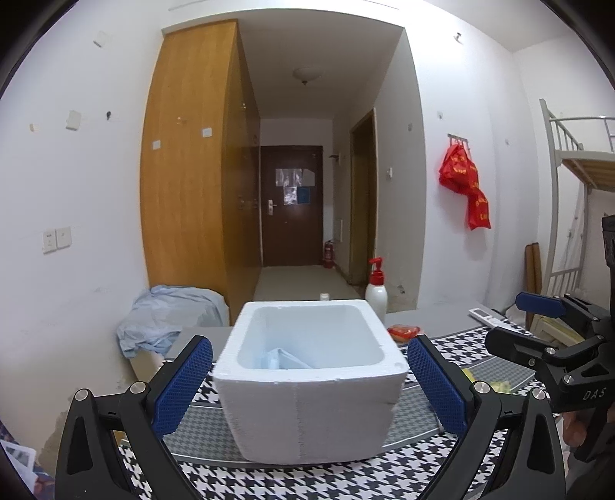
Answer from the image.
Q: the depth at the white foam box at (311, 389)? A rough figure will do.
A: 0.2 m
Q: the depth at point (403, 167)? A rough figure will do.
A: 1.6 m
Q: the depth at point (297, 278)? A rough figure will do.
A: 3.4 m
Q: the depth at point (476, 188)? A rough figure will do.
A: 1.2 m
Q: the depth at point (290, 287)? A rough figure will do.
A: 3.0 m
